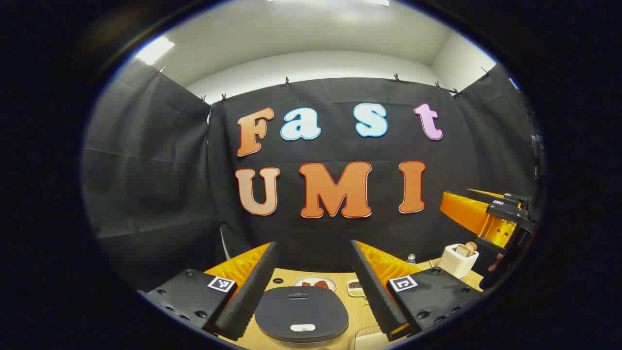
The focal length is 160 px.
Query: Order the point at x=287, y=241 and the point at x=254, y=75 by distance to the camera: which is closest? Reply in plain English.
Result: The point at x=287, y=241, it seems.
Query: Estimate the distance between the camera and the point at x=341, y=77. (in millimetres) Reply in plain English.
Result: 920 millimeters, roughly.
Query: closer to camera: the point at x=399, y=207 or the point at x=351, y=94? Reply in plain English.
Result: The point at x=399, y=207 is nearer the lens.
